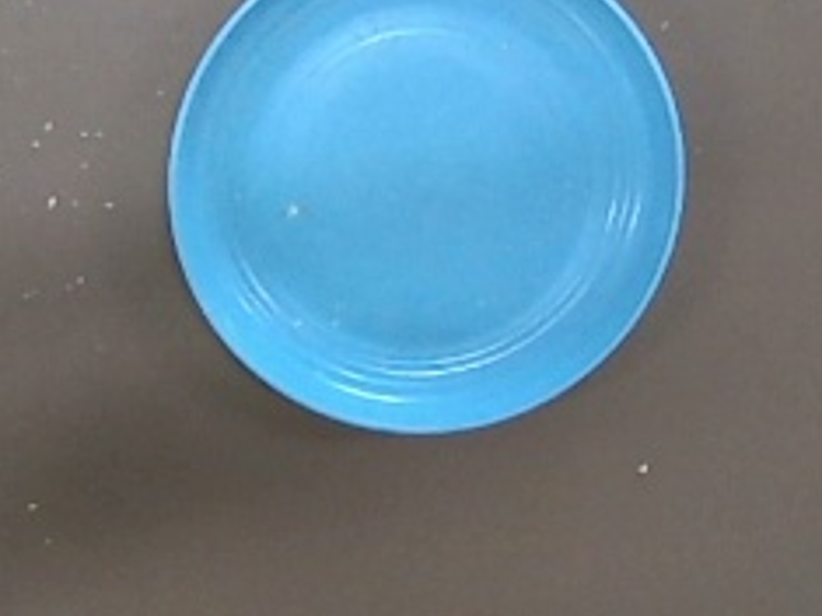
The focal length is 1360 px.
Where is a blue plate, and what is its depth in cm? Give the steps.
Position in the image: (428, 138)
Edges: (169, 180), (683, 180)
Apparent size = 683 - 169 = 514 px
Physical size ≈ 19.8 cm
Depth = focal length * physical size / apparent size = 1360 * 19.8 / 514 = 52.4 cm
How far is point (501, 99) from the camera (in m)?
0.529
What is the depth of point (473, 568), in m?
0.573
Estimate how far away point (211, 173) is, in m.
0.524
